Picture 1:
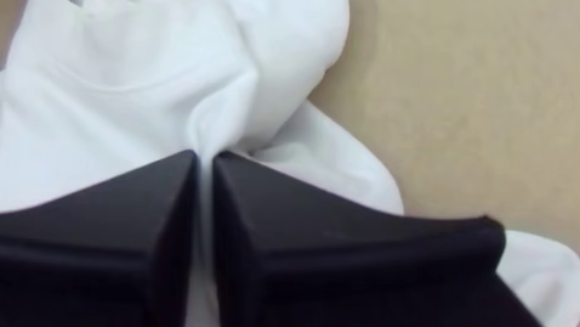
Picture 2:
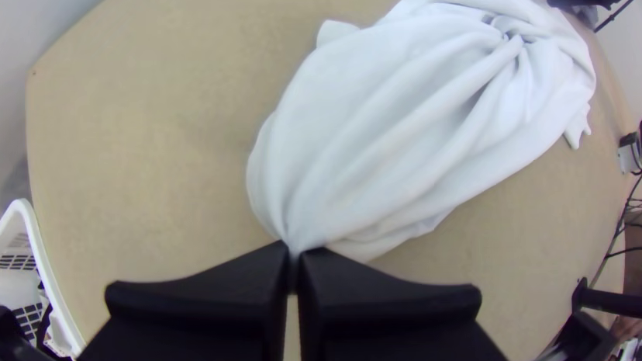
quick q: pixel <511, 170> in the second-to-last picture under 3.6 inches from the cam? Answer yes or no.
no
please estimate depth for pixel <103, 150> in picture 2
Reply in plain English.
The image puts pixel <103, 150> in picture 2 at a depth of 8.2 inches.
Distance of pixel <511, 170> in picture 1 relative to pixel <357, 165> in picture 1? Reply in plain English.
In the real scene, pixel <357, 165> in picture 1 and pixel <511, 170> in picture 1 are separated by 3.3 inches, point to point.
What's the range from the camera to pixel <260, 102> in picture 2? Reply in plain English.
The camera sees pixel <260, 102> in picture 2 at a depth of 9.0 inches.
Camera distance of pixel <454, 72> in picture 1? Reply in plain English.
In camera coordinates, pixel <454, 72> in picture 1 has a depth of 7.6 inches.
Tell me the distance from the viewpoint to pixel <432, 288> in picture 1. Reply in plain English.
The camera depth at pixel <432, 288> in picture 1 is 1.9 inches.
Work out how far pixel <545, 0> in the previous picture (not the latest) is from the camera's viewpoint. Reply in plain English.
The camera is separated from pixel <545, 0> in the previous picture (not the latest) by 7.8 inches.
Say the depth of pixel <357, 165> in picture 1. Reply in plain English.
The distance from the camera to pixel <357, 165> in picture 1 is 6.8 inches.
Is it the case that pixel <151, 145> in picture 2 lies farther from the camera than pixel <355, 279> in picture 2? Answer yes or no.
yes
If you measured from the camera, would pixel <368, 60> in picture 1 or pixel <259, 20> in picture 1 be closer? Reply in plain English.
Comparing pixel <368, 60> in picture 1 and pixel <259, 20> in picture 1, the smaller distance from the camera belongs to pixel <259, 20> in picture 1.
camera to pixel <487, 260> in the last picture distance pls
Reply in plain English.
Pixel <487, 260> in the last picture sits 8.8 inches from the camera.
